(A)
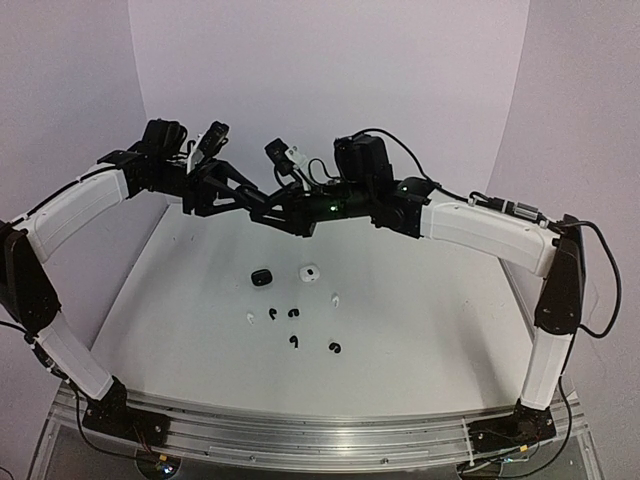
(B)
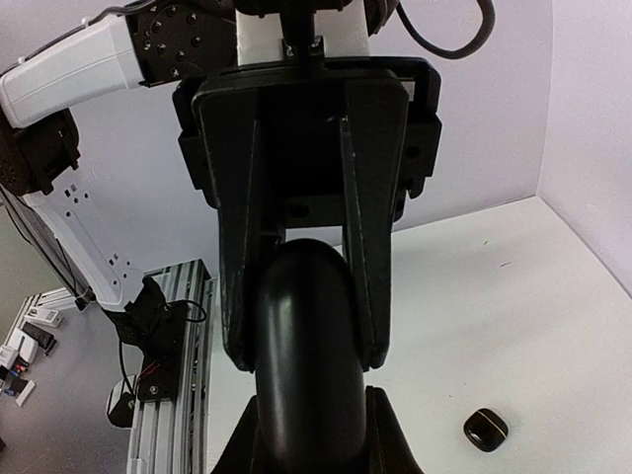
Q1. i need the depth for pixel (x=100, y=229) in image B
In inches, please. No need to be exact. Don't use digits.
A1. Fourteen inches

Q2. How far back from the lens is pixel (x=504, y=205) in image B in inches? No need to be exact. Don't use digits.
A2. Twenty-five inches

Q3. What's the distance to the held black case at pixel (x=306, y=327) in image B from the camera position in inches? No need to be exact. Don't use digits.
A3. Three inches

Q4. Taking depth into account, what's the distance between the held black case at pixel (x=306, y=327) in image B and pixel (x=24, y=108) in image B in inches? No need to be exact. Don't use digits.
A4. Thirteen inches

